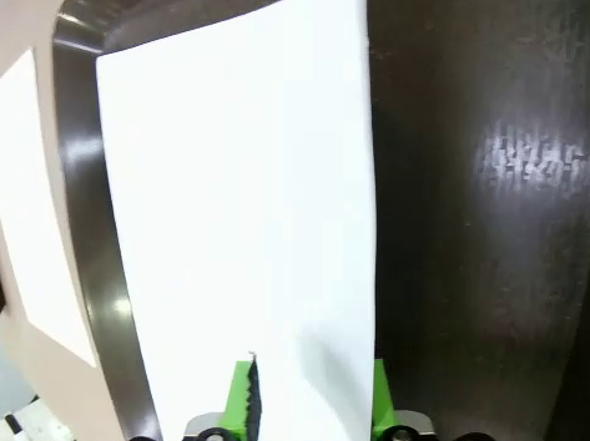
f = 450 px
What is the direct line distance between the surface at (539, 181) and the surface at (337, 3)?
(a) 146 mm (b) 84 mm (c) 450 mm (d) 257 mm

b

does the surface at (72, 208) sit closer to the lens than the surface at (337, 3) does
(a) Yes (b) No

b

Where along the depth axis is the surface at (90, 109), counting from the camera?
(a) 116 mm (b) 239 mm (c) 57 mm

b

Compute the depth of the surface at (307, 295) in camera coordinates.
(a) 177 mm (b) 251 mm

a

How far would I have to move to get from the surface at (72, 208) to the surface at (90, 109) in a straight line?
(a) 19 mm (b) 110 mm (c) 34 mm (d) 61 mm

d

